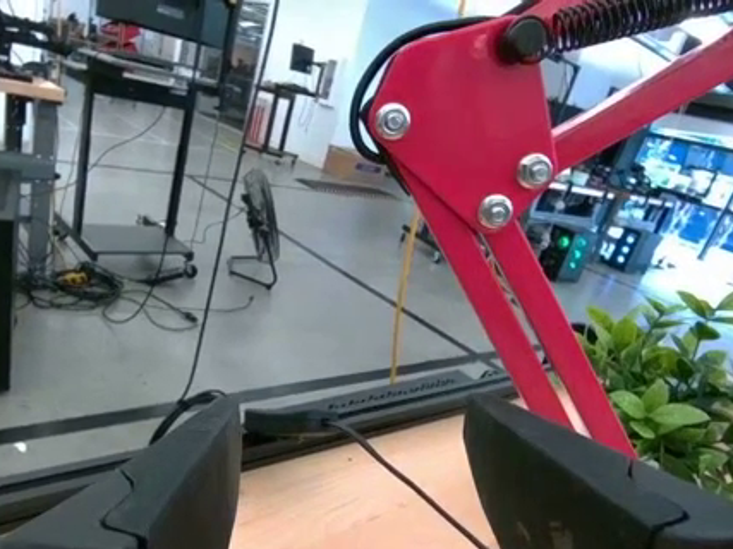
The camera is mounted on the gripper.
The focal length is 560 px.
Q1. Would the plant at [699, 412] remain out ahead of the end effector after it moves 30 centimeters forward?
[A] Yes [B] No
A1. [B] No

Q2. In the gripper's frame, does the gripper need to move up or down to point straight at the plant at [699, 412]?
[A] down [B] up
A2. [A] down

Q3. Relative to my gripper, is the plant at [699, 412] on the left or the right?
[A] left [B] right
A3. [B] right

